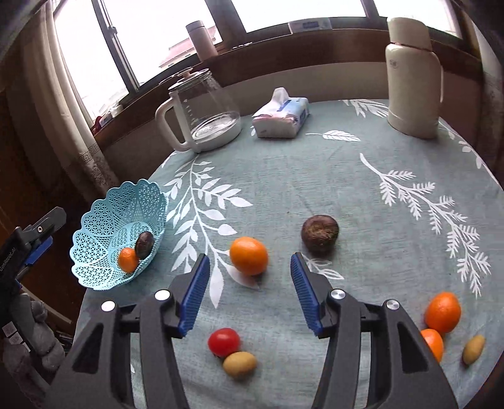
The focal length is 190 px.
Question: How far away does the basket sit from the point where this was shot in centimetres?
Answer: 33.4 centimetres or so.

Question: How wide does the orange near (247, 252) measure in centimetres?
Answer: It measures about 3.9 centimetres.

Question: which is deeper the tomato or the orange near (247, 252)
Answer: Looks like the orange.

